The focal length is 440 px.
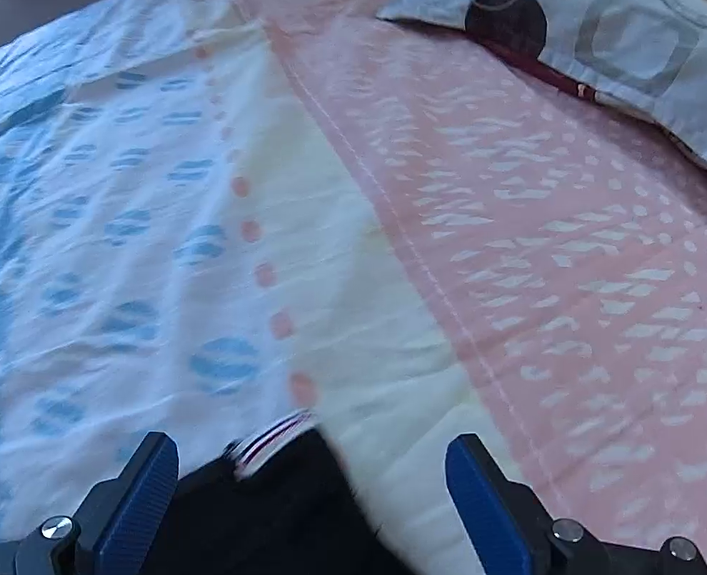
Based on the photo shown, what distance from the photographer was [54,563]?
0.050 meters

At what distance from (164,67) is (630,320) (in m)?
0.441

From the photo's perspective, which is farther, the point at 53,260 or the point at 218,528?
the point at 53,260

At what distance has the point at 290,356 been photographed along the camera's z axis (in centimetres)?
18.4

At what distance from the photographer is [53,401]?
0.168 metres

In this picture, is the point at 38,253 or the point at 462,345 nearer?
the point at 462,345

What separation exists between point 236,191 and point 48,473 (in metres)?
0.182

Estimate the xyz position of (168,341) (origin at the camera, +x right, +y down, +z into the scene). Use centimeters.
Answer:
(-8.5, 2.4, 18.8)

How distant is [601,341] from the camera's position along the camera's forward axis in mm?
181

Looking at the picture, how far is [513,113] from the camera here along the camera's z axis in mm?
290

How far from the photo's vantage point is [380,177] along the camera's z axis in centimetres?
25.0

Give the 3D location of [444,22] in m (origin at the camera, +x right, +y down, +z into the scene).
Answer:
(0.093, -0.257, 0.362)

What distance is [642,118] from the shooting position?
0.888 feet

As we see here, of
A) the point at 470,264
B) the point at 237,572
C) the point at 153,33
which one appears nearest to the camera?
the point at 237,572

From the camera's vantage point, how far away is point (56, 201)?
256 millimetres

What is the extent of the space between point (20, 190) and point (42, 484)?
24.5cm

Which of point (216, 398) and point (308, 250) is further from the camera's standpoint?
point (308, 250)

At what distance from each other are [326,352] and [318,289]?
3.3cm

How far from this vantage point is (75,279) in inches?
8.35

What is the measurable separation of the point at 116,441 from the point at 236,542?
0.070 m

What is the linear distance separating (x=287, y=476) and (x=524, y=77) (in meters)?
0.352

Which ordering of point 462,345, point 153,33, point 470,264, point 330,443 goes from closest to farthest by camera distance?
point 330,443, point 462,345, point 470,264, point 153,33

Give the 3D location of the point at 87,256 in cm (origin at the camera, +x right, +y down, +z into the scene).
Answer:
(-15.4, -2.1, 22.2)
